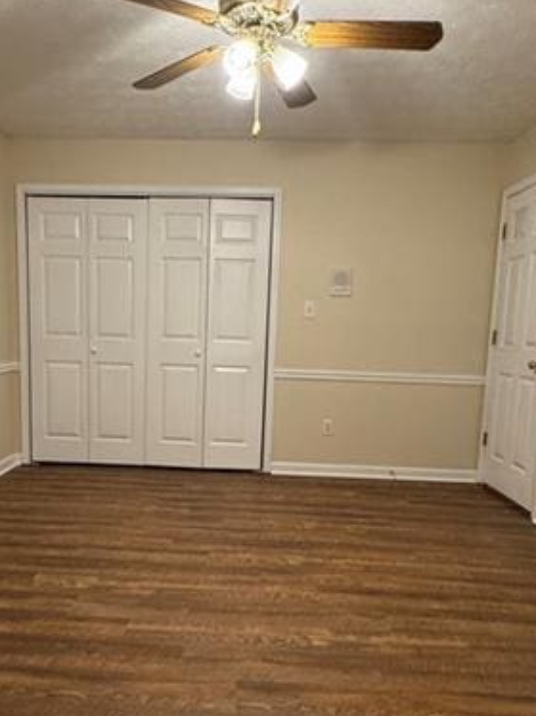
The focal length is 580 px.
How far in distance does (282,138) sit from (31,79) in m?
1.67

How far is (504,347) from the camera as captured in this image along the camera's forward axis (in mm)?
4118

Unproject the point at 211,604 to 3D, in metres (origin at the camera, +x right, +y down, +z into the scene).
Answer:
(-0.23, 0.99, 2.18)

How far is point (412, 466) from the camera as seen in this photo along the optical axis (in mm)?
4357

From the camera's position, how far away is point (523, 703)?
67.6 inches

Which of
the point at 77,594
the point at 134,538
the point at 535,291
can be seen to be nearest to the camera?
the point at 77,594

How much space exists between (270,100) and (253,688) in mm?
3108

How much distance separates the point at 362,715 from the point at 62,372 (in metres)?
3.37

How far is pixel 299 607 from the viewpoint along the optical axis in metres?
2.21

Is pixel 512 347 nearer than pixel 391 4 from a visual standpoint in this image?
No

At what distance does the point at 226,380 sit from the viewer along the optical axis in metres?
4.30

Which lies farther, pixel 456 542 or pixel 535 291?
pixel 535 291

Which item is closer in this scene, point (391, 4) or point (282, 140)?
point (391, 4)

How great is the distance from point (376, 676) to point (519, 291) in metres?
2.88

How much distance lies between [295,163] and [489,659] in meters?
3.32

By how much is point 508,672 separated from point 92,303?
11.3ft

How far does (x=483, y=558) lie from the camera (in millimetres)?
2886

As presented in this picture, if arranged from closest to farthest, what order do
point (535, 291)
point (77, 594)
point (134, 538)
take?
point (77, 594) → point (134, 538) → point (535, 291)

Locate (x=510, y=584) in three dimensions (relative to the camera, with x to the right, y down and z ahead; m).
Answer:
(1.06, 1.03, 2.58)

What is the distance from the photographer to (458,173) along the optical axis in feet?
14.1

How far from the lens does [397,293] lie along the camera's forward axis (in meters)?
4.30

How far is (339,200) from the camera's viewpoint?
13.9 feet

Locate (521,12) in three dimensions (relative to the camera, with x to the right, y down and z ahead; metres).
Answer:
(0.99, -1.35, 2.60)
